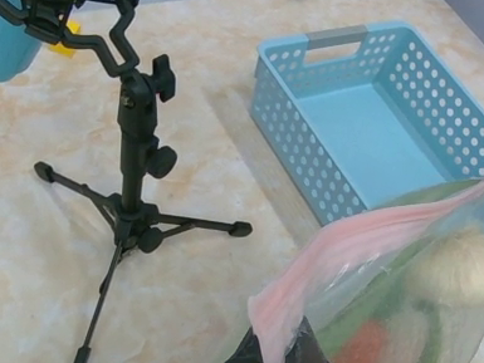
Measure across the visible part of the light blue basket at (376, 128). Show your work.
Physical size ≈ 22.3 cm
Opposite edges: (268, 140), (459, 84)
Size in the image = √((459 - 268)² + (140 - 84)²) = 199 px
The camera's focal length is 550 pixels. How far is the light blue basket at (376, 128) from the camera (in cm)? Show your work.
Depth = focal length × physical size / size in the image = 550 × 22.3 / 199 = 61.6 cm
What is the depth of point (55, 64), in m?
0.56
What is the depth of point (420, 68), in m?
0.62
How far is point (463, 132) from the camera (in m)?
0.60
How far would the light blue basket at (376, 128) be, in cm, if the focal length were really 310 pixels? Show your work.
Depth = focal length × physical size / size in the image = 310 × 22.3 / 199 = 34.7 cm
